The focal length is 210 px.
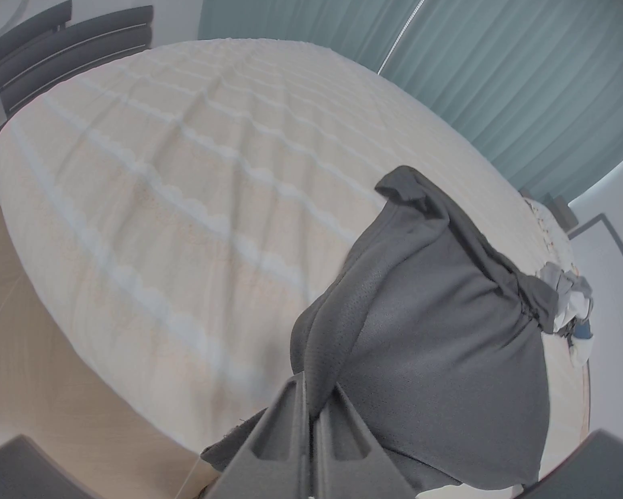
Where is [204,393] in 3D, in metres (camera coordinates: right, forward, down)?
(-0.066, 0.101, 0.087)

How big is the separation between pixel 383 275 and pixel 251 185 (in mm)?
147

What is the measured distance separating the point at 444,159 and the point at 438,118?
685 mm

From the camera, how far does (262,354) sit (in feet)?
0.403

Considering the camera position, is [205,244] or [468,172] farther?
[468,172]

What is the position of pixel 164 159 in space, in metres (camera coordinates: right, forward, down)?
(-0.140, 0.169, -0.089)

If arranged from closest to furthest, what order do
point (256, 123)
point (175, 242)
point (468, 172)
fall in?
point (175, 242)
point (256, 123)
point (468, 172)

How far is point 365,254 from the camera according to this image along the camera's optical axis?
0.607 feet

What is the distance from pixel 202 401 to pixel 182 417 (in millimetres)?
18

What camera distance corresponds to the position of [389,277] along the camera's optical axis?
0.189 m

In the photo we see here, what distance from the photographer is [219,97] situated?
25.3 centimetres

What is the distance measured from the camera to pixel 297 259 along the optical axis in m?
0.168

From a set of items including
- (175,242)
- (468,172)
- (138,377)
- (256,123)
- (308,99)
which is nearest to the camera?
(138,377)

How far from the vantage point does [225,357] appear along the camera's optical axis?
114mm

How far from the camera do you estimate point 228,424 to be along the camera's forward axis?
9.6cm

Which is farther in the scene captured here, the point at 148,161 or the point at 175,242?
the point at 148,161

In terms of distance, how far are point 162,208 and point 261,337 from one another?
13.0 centimetres

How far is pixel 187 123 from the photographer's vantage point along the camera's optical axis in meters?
0.203

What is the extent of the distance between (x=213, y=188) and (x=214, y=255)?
0.221 feet

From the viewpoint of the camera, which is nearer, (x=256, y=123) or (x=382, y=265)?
(x=382, y=265)

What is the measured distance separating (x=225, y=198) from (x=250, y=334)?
116 millimetres

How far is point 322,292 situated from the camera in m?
0.160

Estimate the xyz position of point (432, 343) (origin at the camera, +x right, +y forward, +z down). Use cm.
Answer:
(12.6, 18.4, 9.4)
